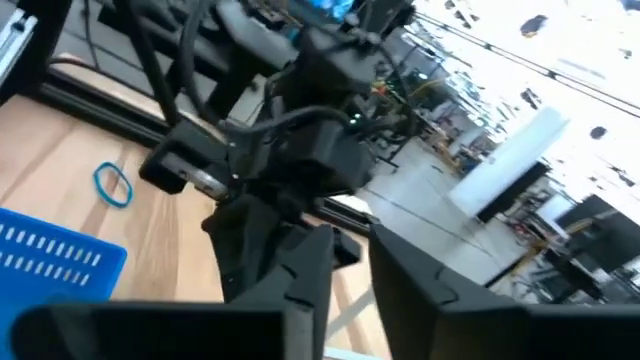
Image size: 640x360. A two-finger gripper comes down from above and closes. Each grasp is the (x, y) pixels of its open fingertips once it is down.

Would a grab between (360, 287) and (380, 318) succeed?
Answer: No

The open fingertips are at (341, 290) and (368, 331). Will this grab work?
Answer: Yes

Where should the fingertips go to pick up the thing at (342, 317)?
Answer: [[339, 292], [369, 326]]

